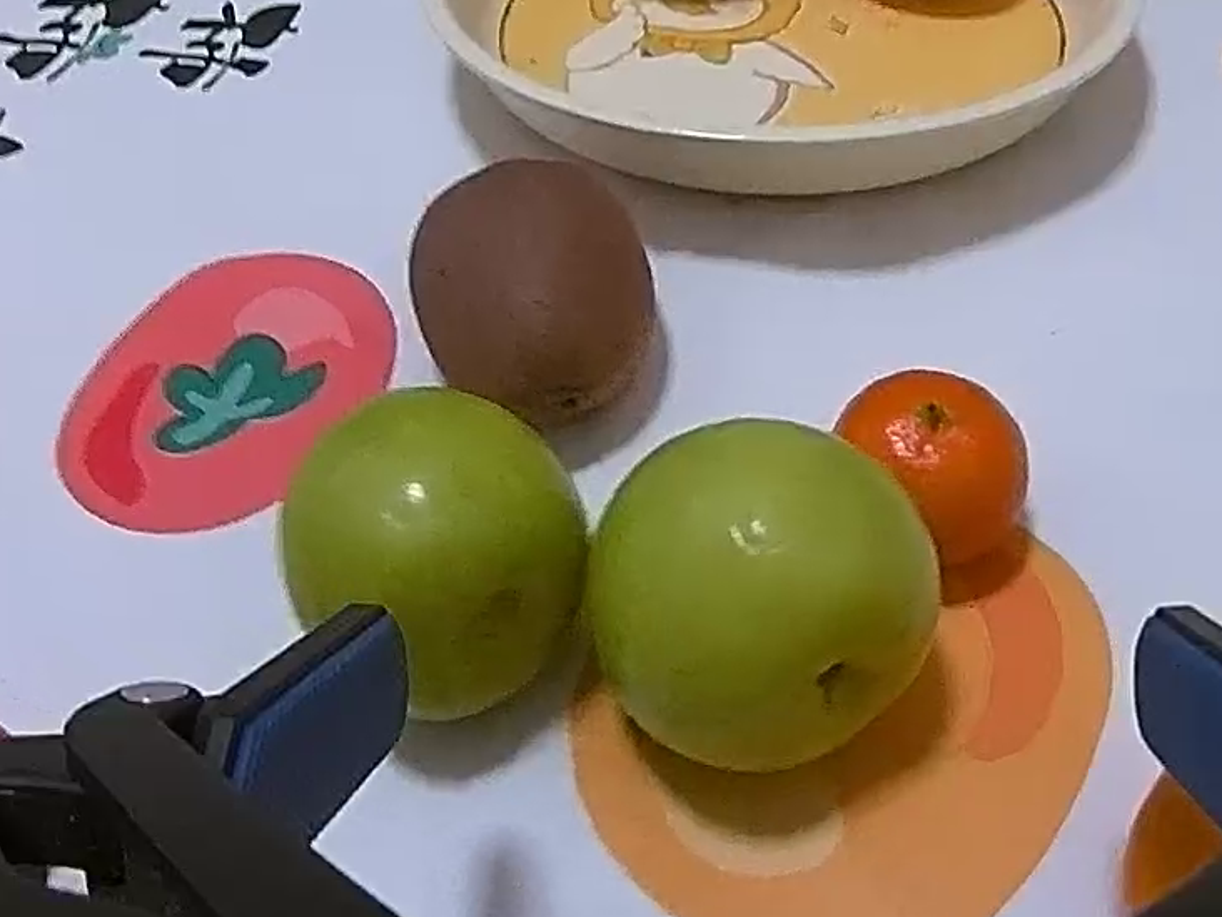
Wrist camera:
**Question:** Seen by the camera, which item is not farther left, the small mandarin located at column 935, row 461 or the kiwi?
**Answer:** the small mandarin

**Question:** Leave the leftmost of the two items and take the other. Which one gets taken, the small mandarin located at column 935, row 461 or the kiwi?
**Answer:** the small mandarin

